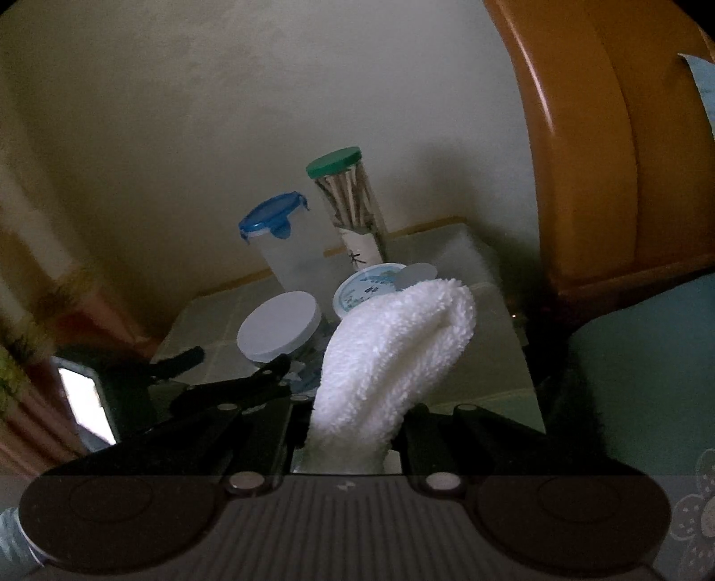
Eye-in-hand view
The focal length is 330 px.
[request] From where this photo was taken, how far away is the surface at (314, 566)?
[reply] Depth: 3.6 cm.
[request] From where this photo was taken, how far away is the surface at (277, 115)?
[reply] Depth: 44.4 cm.
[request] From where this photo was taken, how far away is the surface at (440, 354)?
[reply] Depth: 8.8 cm.
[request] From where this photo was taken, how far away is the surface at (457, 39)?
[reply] Depth: 34.6 cm.
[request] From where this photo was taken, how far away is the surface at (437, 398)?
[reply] Depth: 28.3 cm.
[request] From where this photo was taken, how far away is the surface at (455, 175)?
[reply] Depth: 47.7 cm.
